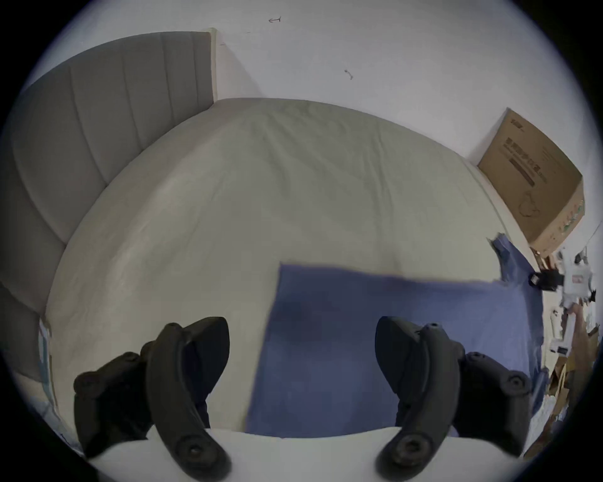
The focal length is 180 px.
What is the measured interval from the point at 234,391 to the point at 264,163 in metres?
0.30

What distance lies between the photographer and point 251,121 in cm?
39.4

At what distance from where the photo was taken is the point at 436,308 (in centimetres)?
16.4

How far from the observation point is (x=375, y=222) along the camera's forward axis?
0.23m

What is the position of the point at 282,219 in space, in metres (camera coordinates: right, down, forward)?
(-0.022, -0.027, 0.209)

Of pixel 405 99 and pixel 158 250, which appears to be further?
pixel 405 99

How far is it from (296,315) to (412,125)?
948mm

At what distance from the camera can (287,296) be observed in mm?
158

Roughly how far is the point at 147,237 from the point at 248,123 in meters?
0.37

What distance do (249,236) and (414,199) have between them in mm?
282

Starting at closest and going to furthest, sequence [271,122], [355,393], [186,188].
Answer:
[355,393] → [186,188] → [271,122]

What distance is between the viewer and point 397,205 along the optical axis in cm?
25.7

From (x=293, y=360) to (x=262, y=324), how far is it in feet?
0.13

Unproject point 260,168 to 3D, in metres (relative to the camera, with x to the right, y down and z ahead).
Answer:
(-0.065, -0.116, 0.264)

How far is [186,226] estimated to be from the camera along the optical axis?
0.19 m

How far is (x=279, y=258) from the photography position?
0.591 feet

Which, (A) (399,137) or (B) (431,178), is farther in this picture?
(A) (399,137)

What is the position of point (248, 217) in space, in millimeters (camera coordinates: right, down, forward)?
(-63, -29, 205)

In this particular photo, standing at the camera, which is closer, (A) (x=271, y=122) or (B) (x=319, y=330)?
(B) (x=319, y=330)

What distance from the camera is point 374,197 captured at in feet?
0.84

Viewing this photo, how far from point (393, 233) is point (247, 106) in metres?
0.63

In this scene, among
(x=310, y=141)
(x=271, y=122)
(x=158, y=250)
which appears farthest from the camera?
(x=271, y=122)

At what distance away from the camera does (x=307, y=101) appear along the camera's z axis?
1.975ft
